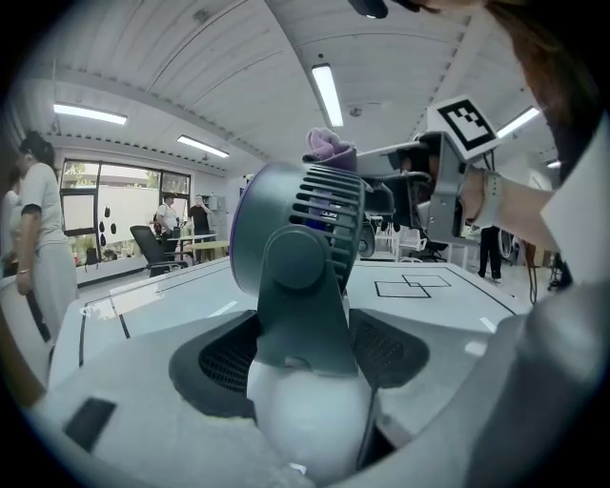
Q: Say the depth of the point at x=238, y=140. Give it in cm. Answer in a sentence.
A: Along the camera's viewing axis, the point at x=238, y=140 is 272 centimetres out.
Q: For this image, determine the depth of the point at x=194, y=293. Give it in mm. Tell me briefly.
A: The point at x=194, y=293 sits 245 millimetres from the camera.
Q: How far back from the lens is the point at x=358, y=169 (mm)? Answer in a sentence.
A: The range from the camera to the point at x=358, y=169 is 142 millimetres.
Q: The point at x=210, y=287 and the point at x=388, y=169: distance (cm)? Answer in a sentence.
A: The vector from the point at x=210, y=287 to the point at x=388, y=169 has a length of 38 centimetres.
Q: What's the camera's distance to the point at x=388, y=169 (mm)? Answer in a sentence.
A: In camera coordinates, the point at x=388, y=169 has a depth of 124 millimetres.
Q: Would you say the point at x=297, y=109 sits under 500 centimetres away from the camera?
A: Yes
